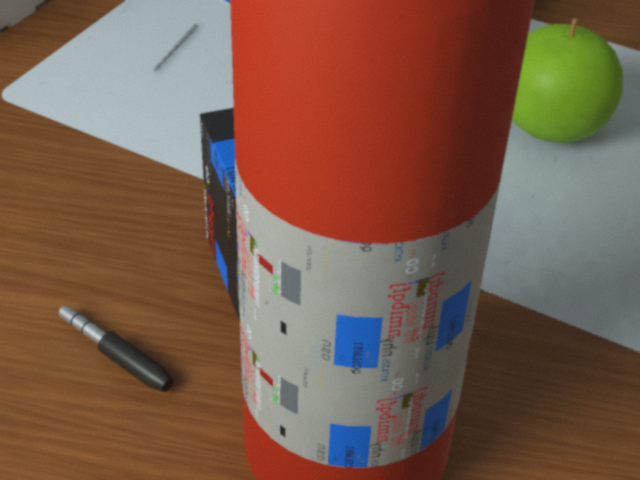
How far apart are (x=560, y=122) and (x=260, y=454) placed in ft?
0.87

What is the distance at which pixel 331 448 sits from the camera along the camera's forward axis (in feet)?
1.28

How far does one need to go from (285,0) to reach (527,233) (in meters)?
0.31

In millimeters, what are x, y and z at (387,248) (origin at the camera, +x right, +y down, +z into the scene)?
(20, 3, 321)

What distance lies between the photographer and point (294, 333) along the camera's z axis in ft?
1.17

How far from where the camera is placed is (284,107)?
0.974ft

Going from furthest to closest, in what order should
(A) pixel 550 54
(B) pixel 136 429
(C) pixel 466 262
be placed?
1. (A) pixel 550 54
2. (B) pixel 136 429
3. (C) pixel 466 262

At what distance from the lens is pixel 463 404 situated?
472mm

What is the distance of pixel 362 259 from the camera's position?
1.062 feet

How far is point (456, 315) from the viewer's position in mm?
360

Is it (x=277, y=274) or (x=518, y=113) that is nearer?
(x=277, y=274)

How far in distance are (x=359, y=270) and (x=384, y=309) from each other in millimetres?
20

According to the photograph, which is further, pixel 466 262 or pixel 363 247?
pixel 466 262

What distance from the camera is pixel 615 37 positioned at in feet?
2.29

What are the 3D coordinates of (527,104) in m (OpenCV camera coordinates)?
(0.113, -0.074, 0.581)

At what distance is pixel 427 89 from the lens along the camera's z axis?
0.928 feet

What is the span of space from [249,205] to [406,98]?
3.01 inches

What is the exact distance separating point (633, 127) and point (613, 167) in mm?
43

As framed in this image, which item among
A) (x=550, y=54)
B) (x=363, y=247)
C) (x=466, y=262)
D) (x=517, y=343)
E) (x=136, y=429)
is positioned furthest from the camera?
(x=550, y=54)

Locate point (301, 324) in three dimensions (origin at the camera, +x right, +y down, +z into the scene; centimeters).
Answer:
(-0.6, 2.8, 35.2)

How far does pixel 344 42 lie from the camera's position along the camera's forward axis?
0.896ft

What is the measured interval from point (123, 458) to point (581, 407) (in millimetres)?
201

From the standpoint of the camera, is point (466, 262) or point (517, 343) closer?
point (466, 262)
